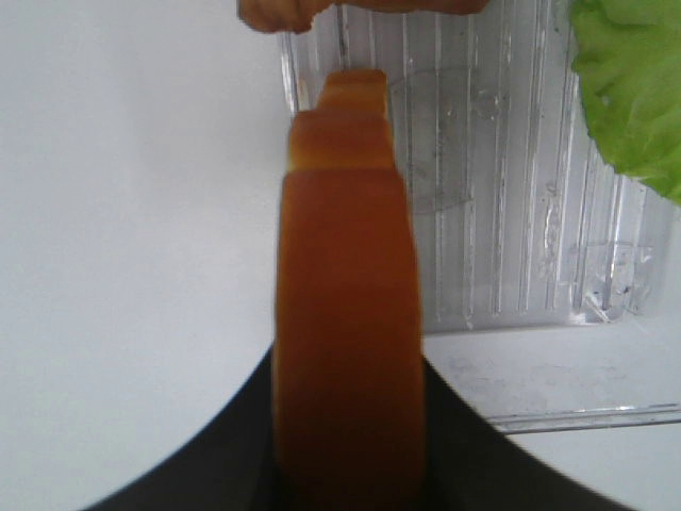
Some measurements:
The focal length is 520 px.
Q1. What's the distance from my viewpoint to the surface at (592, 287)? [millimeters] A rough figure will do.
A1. 214 mm

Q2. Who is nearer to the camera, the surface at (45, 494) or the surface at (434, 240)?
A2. The surface at (434, 240)

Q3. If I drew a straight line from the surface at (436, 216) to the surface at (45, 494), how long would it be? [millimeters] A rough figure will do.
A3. 222 mm

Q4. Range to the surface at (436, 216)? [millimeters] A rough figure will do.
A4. 203 mm

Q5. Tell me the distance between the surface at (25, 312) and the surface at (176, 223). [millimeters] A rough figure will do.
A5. 74 mm

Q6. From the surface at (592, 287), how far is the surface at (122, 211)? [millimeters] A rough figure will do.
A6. 187 mm

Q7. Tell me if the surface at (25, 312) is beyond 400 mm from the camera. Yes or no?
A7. No

